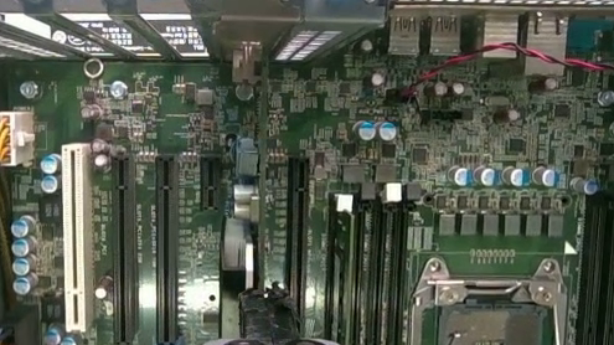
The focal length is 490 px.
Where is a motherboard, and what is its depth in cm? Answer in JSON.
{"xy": [409, 205], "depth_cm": 21.8}
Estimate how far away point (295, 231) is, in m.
0.230
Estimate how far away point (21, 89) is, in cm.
22.4
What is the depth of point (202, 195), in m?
0.226
